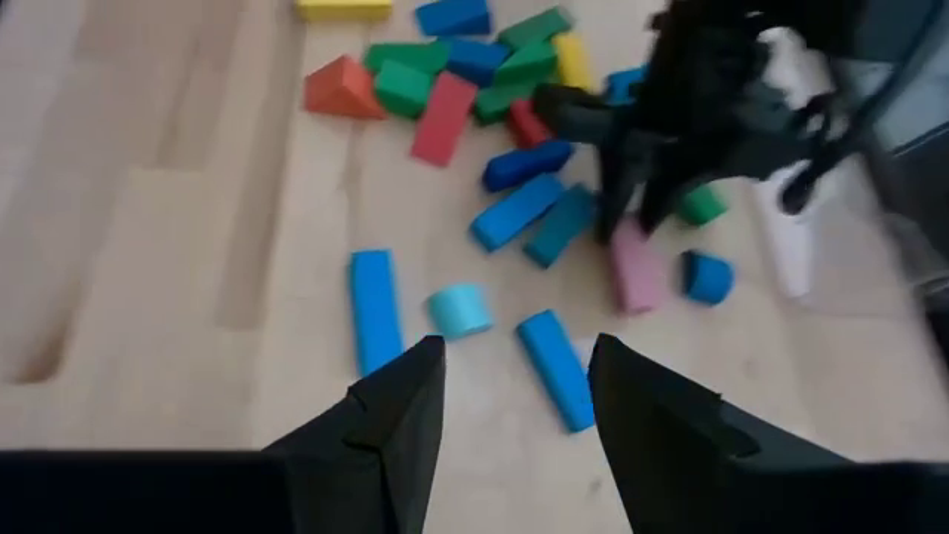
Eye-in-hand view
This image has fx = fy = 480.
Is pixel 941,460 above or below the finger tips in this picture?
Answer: In the picture, pixel 941,460 is below the finger tips.
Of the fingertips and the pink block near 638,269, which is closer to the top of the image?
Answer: The pink block near 638,269 is nearer the top of the image than the fingertips.
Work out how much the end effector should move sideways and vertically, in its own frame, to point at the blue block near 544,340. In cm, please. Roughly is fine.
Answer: Move 3 cm right and 9 cm down.
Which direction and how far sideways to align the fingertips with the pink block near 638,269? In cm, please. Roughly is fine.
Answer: 10 cm right.
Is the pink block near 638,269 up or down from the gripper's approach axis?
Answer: Move the gripper down.
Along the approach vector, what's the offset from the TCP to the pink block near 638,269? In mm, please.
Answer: Around 229 mm to go.
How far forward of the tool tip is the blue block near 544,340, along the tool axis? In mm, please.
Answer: Roughly 173 mm ahead of the tips.
